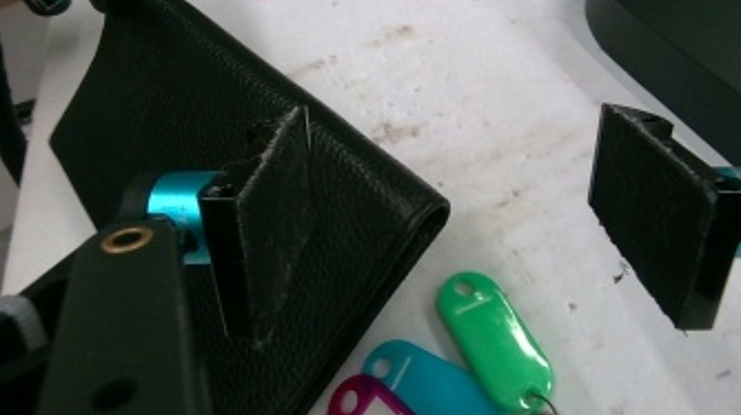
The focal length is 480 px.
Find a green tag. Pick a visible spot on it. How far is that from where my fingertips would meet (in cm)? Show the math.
Where the fingertips would meet: at (452, 194), depth ≈ 11.2 cm
Green tag: at (506, 360), depth ≈ 14.5 cm
Forward = object depth − fingertip depth = 14.5 − 11.2 = 3.3 cm
Right of the fingertips ≈ 1.9 cm
Down from the fingertips ≈ 5.2 cm
Distance = √(forward² + right² + down²) = √(3.3² + 1.9² + 5.2²) = 6.4 cm
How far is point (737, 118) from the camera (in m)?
0.169
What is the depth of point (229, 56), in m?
0.177
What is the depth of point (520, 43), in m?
0.245
